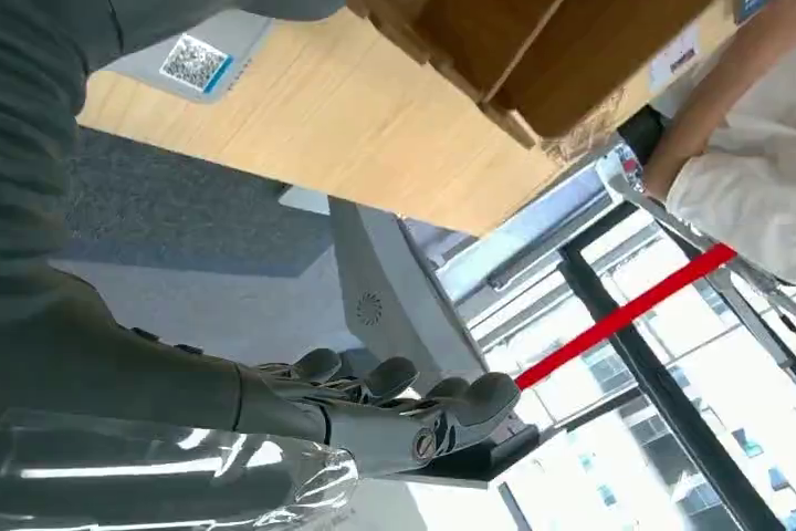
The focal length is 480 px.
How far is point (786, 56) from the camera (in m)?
0.665
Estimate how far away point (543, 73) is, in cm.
18.3
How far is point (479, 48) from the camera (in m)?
0.172
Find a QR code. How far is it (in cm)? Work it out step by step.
Position in the image: (192, 65)
Opposite edges: (171, 51), (219, 76)
Apparent size = sqrt((219 - 171)^2 + (76 - 51)^2) = 54 px
True size: about 2.3 cm
Distance = focal length * true size / apparent size = 480 * 2.3 / 54 = 20.4 cm
